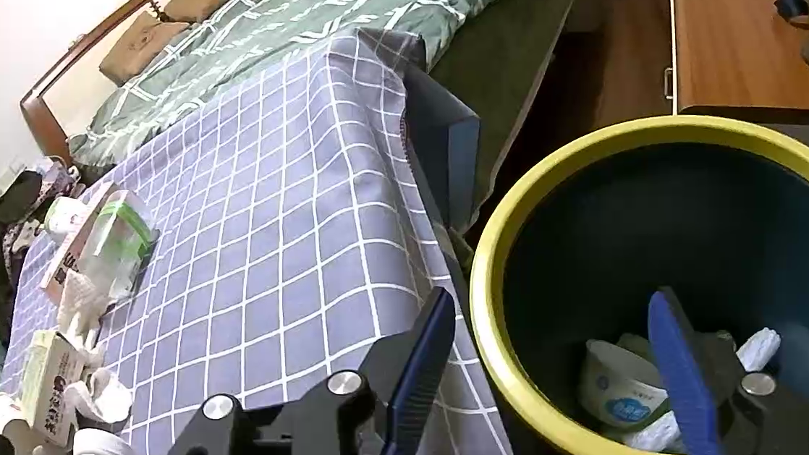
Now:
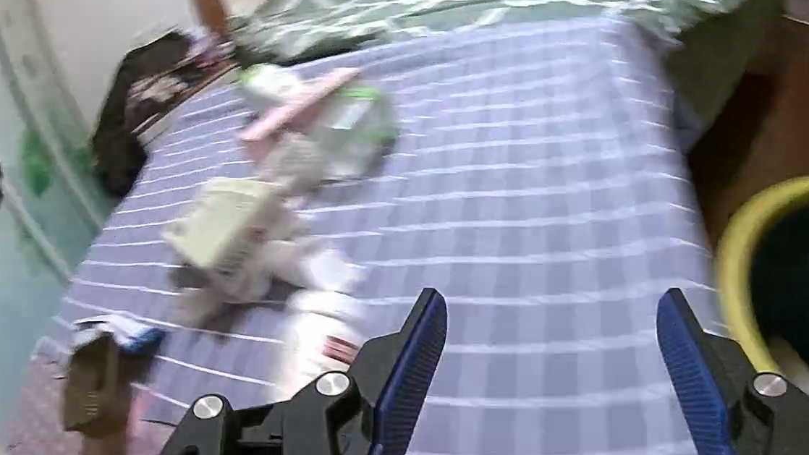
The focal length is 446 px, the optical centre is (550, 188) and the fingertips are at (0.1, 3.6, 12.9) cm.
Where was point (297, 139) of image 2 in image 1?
[74, 275]
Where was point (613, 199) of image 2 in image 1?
[323, 248]
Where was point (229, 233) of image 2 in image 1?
[39, 390]
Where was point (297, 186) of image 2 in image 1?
[88, 320]
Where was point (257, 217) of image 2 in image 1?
[51, 367]
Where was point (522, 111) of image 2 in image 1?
[251, 171]
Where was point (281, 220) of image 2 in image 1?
[71, 363]
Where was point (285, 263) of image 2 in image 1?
[81, 404]
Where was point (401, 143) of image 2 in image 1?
[160, 245]
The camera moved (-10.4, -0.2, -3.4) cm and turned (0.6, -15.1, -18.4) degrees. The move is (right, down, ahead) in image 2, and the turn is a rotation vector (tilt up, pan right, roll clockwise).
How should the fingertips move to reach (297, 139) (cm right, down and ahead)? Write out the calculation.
In image 1: (74, 275)
Lens distortion: too large to triangulate
Depth by eye ~ 29.6 cm
Right of the camera ~ -19.0 cm
Down from the camera ~ -3.6 cm
From the fingertips = (right, down, depth) - fingertips = (-19.0, -3.6, 29.6) - (0.1, 3.6, 12.9) = (-19.1, -7.2, 16.7) cm
Between the fingers? no
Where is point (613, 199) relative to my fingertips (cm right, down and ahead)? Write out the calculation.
In image 1: (323, 248)
Lens distortion: too large to triangulate
Depth by eye ~ 25.9 cm
Right of the camera = (x - centre x) * depth / focal length = (613 - 550) * 25.9 / 446 = 3.7 cm
Down from the camera = (y - centre y) * depth / focal length = (199 - 188) * 25.9 / 446 = 0.6 cm
From the fingertips = (right, down, depth) - fingertips = (3.7, 0.6, 25.9) - (0.1, 3.6, 12.9) = (3.6, -3.0, 13.0) cm
Between the fingers? no
